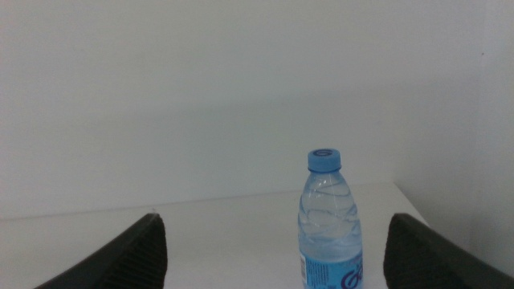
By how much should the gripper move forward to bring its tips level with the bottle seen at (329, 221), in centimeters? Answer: 20.6 centimeters
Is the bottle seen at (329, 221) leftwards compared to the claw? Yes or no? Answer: no
